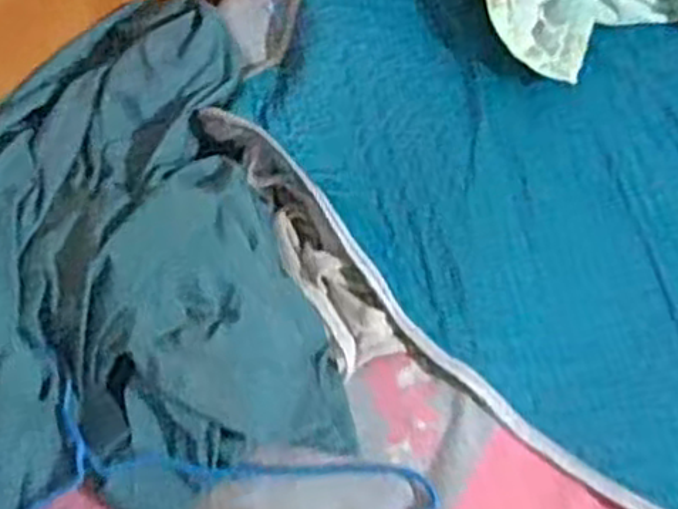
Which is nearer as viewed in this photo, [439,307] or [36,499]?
[36,499]

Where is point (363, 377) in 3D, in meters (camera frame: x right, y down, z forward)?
(0.016, 0.090, 0.728)

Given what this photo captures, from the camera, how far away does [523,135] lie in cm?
84.5

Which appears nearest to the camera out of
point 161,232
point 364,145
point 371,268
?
point 161,232

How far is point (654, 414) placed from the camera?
749 mm

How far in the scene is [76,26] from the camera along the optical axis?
82.1 centimetres

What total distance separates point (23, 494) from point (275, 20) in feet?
1.53

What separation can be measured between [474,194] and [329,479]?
0.27 meters

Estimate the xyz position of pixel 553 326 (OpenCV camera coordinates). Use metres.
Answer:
(0.159, 0.054, 0.772)

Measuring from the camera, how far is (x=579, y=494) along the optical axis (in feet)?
2.36

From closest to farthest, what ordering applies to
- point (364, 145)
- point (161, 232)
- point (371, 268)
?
point (161, 232) → point (371, 268) → point (364, 145)

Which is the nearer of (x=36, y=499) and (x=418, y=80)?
(x=36, y=499)

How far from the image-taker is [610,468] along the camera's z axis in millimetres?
726

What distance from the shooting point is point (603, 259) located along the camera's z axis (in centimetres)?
80.8

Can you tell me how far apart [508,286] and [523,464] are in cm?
13.7

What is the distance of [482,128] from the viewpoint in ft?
2.77

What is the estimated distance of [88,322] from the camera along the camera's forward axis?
67.2 cm

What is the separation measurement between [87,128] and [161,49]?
99 mm

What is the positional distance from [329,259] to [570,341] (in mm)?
190

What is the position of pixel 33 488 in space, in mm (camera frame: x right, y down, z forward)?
(-220, 169, 682)

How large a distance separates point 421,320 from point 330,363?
0.266 ft

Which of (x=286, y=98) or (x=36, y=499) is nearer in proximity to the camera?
(x=36, y=499)

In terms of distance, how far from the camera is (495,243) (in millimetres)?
798
